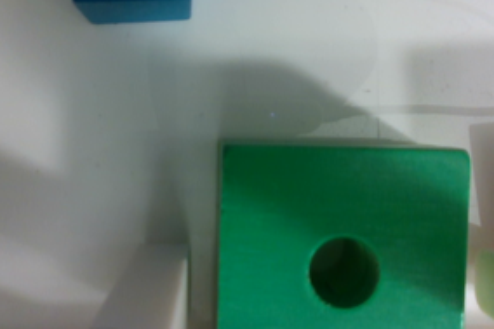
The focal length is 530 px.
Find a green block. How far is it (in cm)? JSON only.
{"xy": [286, 216], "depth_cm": 12.8}
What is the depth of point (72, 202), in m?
0.156
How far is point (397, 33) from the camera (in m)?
0.159
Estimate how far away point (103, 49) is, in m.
0.156
